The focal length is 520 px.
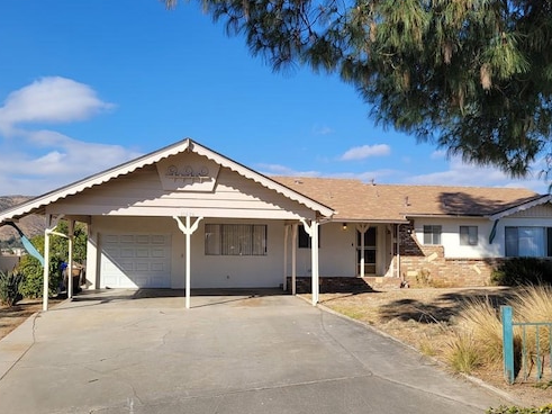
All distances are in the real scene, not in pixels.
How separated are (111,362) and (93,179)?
6452mm

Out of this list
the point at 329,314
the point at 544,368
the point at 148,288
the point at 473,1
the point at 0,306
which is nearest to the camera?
the point at 473,1

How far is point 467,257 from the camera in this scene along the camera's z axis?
21451mm

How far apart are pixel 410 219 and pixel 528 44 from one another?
49.9 ft

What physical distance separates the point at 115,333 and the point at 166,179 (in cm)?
497

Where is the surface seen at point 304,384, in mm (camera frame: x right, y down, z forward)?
(379, 2386, 6892)

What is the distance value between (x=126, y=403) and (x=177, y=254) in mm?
13896

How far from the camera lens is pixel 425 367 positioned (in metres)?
7.65

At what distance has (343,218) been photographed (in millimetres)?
19873

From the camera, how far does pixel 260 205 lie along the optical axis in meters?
14.9

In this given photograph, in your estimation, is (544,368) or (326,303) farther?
(326,303)

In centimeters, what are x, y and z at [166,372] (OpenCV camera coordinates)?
(-160, 243, 754)

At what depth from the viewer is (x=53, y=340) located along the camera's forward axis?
1004cm

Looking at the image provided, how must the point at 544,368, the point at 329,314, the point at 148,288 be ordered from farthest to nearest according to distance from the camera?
the point at 148,288, the point at 329,314, the point at 544,368

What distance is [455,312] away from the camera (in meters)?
12.4

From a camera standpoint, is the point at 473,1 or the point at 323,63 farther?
the point at 323,63

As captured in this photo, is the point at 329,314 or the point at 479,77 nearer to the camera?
the point at 479,77

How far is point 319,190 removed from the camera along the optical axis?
77.2 ft

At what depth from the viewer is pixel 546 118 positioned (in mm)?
7341

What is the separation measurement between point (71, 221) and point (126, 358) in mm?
10282

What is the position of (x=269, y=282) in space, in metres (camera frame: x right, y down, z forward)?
(-0.26, 2.99, 20.30)

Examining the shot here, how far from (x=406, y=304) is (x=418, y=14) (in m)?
10.1

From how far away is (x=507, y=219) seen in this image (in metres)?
21.7
